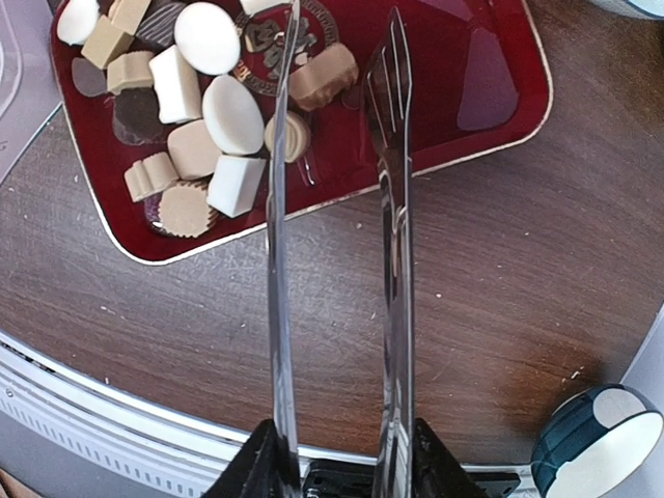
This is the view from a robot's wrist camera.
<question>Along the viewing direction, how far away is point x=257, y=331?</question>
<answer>About 20.1cm.</answer>
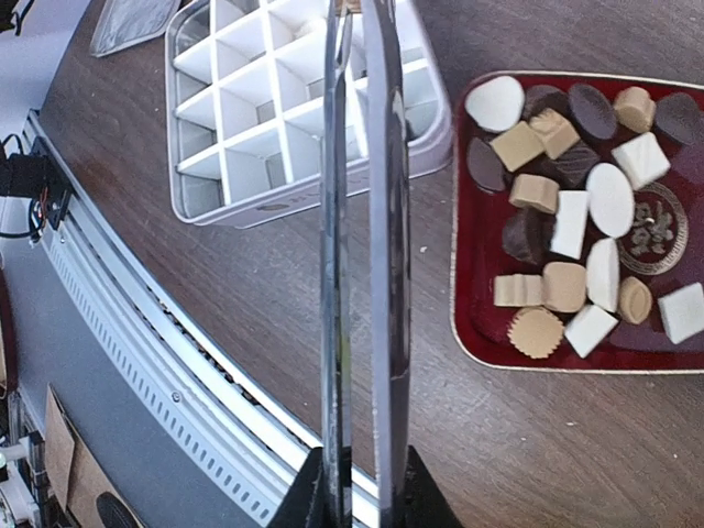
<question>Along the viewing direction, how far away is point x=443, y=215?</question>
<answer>About 22.0cm.</answer>
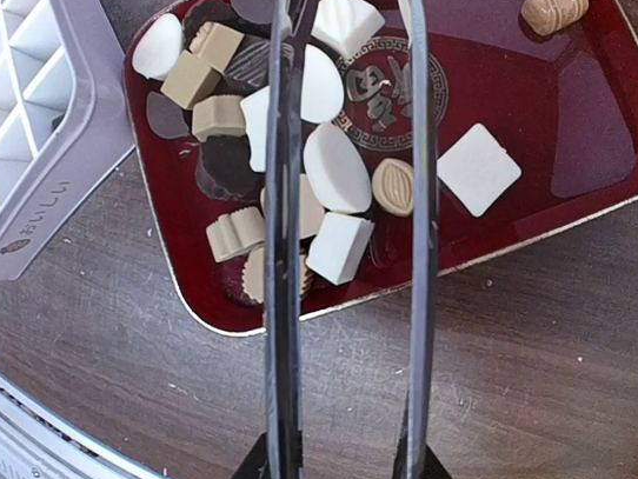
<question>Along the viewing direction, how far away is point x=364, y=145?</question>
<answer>About 17.1cm.</answer>
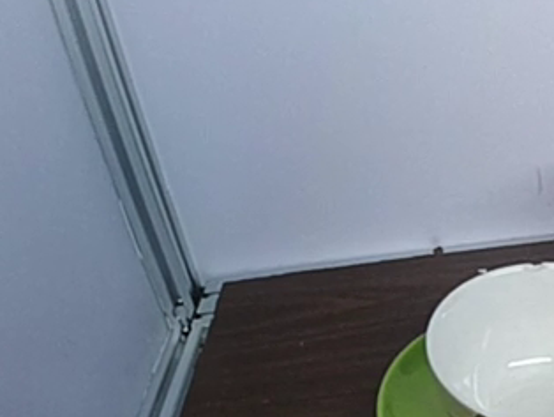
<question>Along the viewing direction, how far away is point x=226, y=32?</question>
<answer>About 43.9cm.</answer>
